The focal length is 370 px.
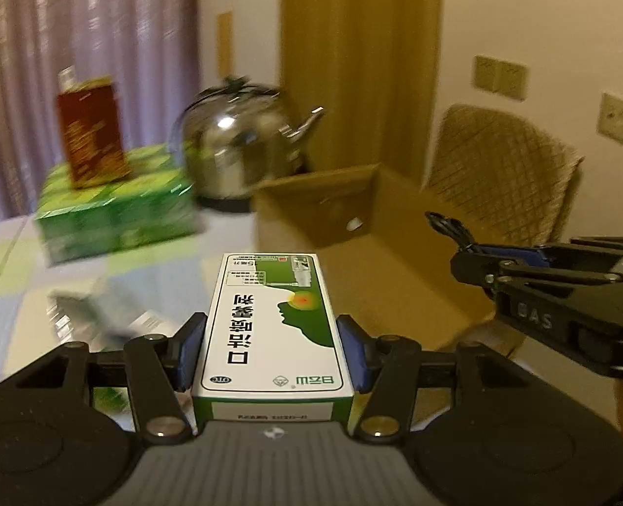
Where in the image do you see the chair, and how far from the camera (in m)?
(501, 165), 0.784 m

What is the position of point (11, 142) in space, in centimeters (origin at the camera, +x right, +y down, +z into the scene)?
(-116.3, -42.4, 102.8)

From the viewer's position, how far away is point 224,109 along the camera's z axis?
620 mm

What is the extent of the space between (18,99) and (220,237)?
46.08 inches

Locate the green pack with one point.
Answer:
[118,210]

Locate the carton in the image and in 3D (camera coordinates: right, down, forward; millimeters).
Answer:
[275, 322], at (-14, 27, 141)

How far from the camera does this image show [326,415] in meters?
0.109

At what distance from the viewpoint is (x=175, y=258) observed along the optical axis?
21.18 inches

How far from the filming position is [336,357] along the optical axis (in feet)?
0.407

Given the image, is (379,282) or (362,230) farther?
(362,230)

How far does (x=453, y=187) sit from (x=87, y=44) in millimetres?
1401

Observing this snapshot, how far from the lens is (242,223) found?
639mm

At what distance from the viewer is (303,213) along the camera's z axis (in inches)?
21.09

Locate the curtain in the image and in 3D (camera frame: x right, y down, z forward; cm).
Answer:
(34,42), at (-103.2, -79.4, 91.8)

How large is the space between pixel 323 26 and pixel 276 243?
0.555 meters

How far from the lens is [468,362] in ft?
0.286

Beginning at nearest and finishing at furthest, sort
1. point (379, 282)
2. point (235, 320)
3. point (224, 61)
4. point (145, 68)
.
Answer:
1. point (235, 320)
2. point (379, 282)
3. point (224, 61)
4. point (145, 68)

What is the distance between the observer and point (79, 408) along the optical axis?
57 mm

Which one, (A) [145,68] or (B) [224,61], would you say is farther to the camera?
(A) [145,68]

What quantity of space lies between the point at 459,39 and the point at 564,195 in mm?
508

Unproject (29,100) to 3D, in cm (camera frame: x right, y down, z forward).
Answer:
(-108.8, -58.7, 102.1)

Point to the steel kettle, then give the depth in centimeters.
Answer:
[241, 141], 62.6 centimeters

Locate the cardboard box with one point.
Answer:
(378, 263)
